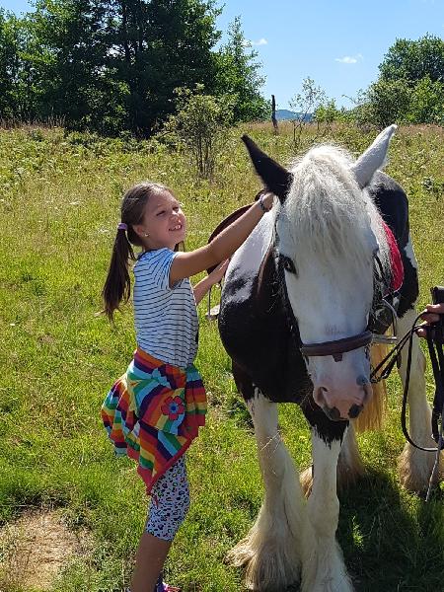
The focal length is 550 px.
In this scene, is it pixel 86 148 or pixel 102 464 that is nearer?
pixel 102 464

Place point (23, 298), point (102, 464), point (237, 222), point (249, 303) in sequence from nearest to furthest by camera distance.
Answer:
point (237, 222)
point (249, 303)
point (102, 464)
point (23, 298)

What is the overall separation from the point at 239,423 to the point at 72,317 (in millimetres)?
2170

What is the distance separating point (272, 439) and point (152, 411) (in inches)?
30.4

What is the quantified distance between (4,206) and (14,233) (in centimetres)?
123

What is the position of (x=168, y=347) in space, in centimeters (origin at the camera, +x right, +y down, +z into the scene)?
(-21, 20, 215)

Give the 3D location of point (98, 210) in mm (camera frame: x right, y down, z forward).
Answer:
(-1850, -1275, 8180)

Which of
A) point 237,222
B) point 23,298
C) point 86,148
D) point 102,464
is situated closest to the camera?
point 237,222

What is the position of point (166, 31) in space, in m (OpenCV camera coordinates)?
(-2.62, -12.44, 25.72)

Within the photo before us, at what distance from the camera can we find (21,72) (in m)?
35.4

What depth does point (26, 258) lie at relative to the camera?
6.39 meters

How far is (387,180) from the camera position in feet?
11.4

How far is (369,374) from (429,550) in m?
1.41

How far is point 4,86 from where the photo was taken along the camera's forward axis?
3366 centimetres

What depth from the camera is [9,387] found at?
4.00m

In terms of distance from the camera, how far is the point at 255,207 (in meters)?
1.96

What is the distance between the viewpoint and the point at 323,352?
1.61 m

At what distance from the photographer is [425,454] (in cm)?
333

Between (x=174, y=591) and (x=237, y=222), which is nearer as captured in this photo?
(x=237, y=222)

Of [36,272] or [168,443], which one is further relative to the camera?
[36,272]

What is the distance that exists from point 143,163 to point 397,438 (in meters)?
9.16

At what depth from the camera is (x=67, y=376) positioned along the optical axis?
13.7ft

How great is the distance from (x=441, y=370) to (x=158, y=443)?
4.15 feet
